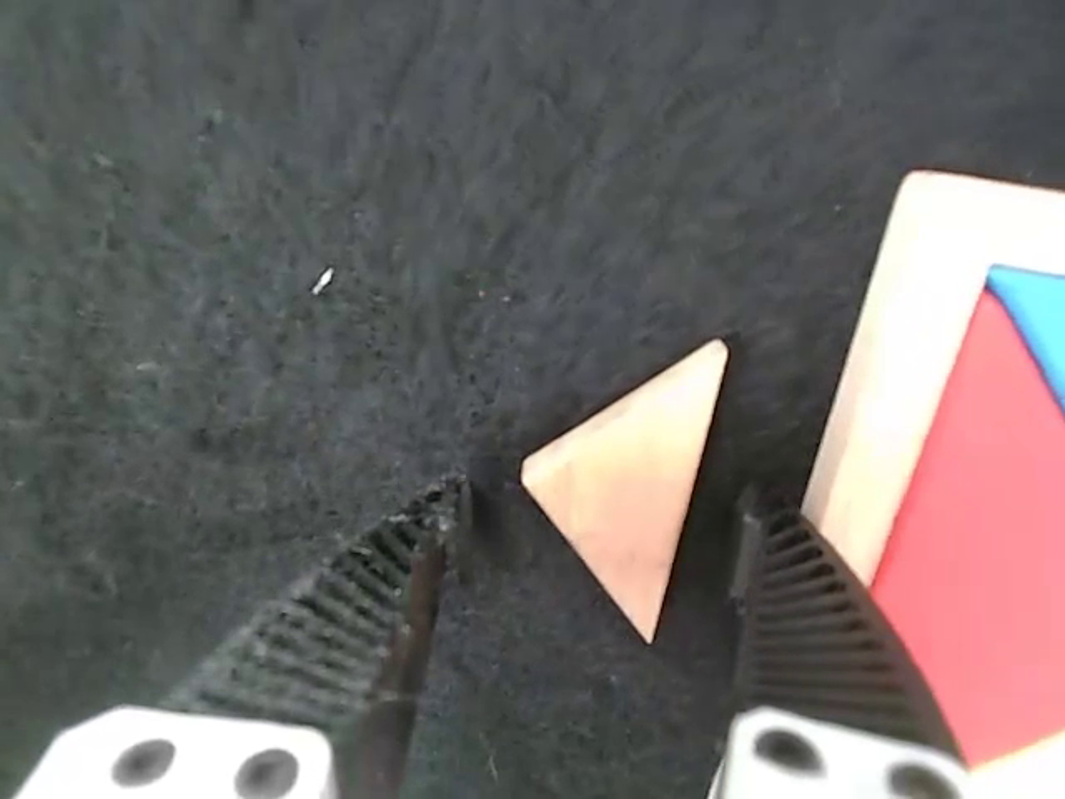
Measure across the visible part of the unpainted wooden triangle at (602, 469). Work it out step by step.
True span ≈ 2.5 cm
Edges: (536, 452), (690, 493)
Span in the image = √((690 - 536)² + (493 - 452)²) = 159 px
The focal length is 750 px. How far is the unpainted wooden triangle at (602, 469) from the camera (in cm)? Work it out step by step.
Depth = focal length × true span / span in the image = 750 × 2.5 / 159 = 11.8 cm
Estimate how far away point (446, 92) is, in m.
0.104
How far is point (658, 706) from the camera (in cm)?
13.5
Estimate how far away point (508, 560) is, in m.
0.129
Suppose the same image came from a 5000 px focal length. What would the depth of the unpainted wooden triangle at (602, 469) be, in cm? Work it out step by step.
Depth = focal length × true span / span in the image = 5000 × 2.5 / 159 = 78.6 cm
